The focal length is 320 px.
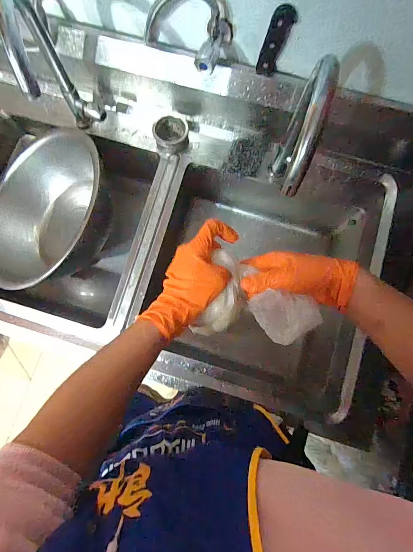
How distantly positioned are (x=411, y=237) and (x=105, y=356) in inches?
28.76

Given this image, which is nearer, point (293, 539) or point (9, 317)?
point (293, 539)

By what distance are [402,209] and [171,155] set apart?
1.817ft

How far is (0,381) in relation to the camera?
5.060 feet

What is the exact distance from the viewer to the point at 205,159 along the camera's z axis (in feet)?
2.313

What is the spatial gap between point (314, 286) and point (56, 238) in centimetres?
70.4

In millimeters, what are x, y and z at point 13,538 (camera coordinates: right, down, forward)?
(-134, 183, 219)

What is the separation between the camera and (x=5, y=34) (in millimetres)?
365

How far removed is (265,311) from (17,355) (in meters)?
1.523

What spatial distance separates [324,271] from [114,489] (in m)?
0.325

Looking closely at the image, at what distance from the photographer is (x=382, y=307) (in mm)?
381

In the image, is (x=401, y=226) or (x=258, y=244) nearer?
(x=401, y=226)

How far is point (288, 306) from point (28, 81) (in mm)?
442

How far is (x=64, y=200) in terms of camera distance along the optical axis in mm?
861

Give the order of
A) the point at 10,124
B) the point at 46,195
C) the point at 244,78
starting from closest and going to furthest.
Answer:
the point at 244,78 < the point at 10,124 < the point at 46,195

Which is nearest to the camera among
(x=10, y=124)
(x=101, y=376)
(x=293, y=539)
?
(x=293, y=539)

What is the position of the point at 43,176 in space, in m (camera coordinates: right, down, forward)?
(-0.433, -0.265, 0.832)

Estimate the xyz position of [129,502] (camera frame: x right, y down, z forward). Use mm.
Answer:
(-65, 190, 265)

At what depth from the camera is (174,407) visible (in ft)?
1.888

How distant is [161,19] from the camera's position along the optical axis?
55.9cm

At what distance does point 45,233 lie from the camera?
2.784ft

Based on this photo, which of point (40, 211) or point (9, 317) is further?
point (40, 211)

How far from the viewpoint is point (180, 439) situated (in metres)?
0.435
